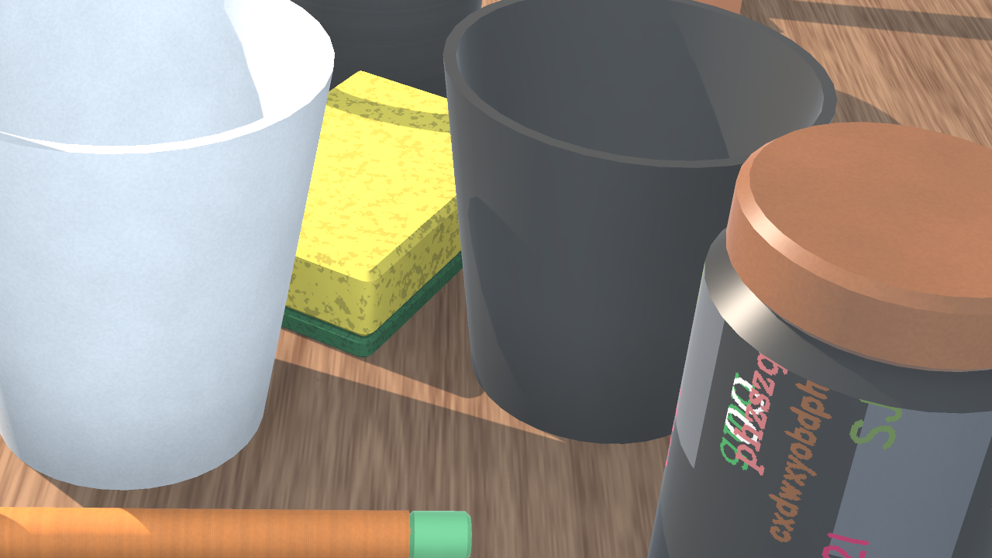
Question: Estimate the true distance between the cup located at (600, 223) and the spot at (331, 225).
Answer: I get 0.094m.

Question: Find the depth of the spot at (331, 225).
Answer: It's about 0.419m away.

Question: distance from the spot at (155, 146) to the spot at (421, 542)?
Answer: Looks like 0.104m.

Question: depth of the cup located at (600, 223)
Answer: 0.350m or so.

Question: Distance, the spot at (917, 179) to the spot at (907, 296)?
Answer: The distance is about 0.039m.

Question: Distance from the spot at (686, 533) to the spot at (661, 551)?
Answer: Roughly 0.015m in a straight line.

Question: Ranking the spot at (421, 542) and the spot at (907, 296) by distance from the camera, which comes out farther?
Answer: Looks like the spot at (421, 542).

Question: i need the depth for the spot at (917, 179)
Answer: I'd say 0.295m.

